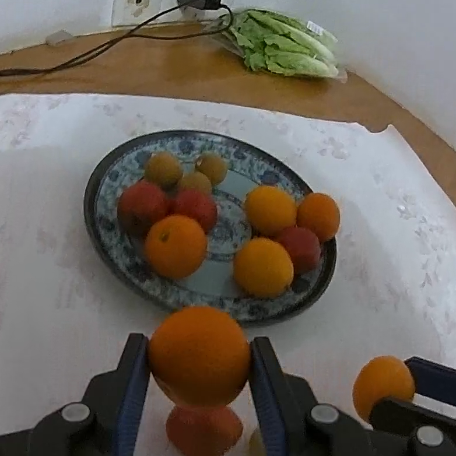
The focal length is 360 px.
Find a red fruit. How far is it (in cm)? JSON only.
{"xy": [302, 245], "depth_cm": 21.6}
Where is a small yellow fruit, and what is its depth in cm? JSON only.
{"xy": [163, 169], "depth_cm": 24.0}
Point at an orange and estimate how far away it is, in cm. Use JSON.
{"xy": [176, 242], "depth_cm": 19.2}
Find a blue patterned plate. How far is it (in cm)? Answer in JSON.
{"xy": [211, 287], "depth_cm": 21.4}
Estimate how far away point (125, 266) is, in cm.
20.0
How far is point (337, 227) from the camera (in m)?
0.236
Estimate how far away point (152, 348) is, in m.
0.108
